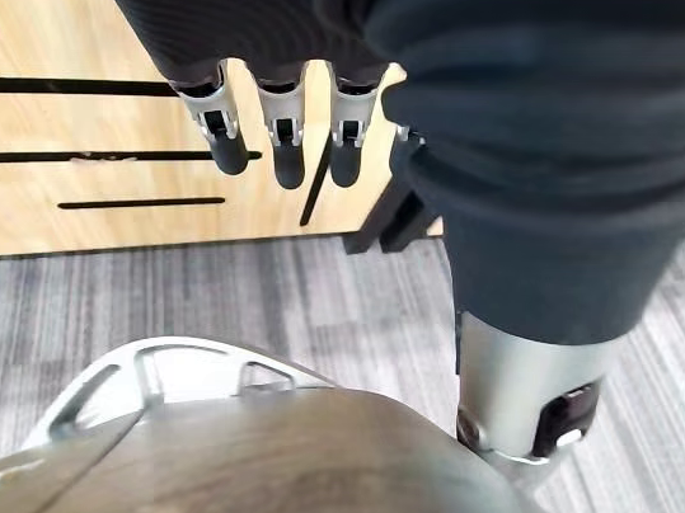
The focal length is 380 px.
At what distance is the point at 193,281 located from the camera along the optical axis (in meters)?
0.626

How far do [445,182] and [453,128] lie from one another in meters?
0.012

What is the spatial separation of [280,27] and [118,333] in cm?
60.5

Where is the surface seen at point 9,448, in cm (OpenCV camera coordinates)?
(-42.5, 24.6, 46.4)

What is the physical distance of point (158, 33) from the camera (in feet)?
0.258

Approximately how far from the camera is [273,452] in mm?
107

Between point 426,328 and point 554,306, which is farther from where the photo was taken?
point 426,328

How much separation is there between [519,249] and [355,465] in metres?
0.071

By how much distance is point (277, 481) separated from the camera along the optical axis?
0.094 meters

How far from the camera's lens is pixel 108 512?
3.40 inches

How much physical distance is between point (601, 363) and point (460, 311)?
0.030 meters

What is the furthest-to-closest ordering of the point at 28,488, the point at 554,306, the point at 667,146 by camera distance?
the point at 28,488, the point at 554,306, the point at 667,146

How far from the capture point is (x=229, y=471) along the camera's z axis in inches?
3.91

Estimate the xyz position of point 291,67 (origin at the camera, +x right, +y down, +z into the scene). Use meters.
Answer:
(-0.014, -0.050, 0.104)

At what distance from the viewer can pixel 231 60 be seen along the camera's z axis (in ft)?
1.097

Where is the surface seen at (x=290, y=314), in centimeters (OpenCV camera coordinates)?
(-8.8, 9.8, 64.0)

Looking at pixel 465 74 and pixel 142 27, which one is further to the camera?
pixel 142 27

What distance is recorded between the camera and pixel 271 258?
67.7 centimetres

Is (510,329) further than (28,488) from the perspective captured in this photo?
No

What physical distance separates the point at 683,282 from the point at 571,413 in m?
1.061

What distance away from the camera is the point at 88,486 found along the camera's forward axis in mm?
98

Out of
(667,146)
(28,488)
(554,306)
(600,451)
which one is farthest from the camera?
(600,451)

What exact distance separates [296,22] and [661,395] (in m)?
0.970
